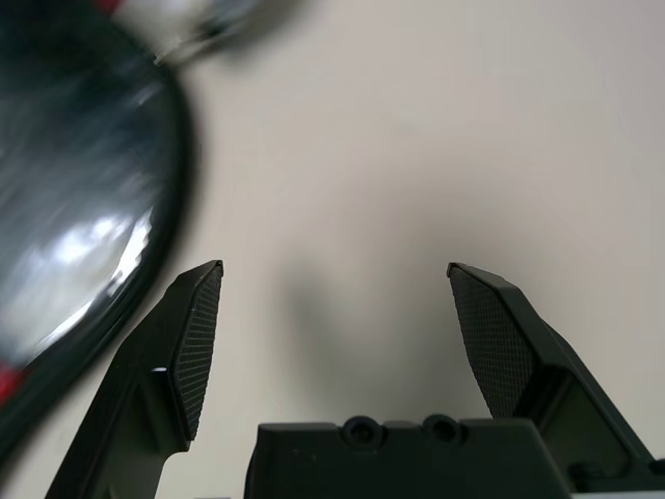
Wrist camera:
Estimate the real-world distance between point column 527, row 411 and point column 177, row 313. ~82 mm
Can you tell me which is farther away, point column 498, row 393 or point column 144, row 94? point column 144, row 94
Is point column 527, row 411 at less than 150 mm from the camera? Yes or no? yes
Which is further off, point column 196, row 38 or point column 135, row 348? point column 196, row 38
Could you check which is nearer to the camera, point column 177, row 313 or point column 596, row 359? point column 177, row 313
How far is point column 135, row 348 from point column 196, row 38? ~197 mm
